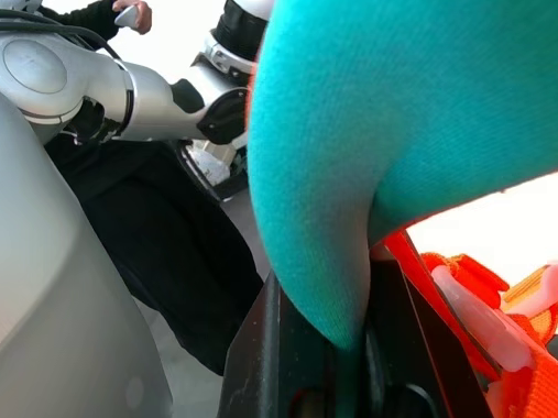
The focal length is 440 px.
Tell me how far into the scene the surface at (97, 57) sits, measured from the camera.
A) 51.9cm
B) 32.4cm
B
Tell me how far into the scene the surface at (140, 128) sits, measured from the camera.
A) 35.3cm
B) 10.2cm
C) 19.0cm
A
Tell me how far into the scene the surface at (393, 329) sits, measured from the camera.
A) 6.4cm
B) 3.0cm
A
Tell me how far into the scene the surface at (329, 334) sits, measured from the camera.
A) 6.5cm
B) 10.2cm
A
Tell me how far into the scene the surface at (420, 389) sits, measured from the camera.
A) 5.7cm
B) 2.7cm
A
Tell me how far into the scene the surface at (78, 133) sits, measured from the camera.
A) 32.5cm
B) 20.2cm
A
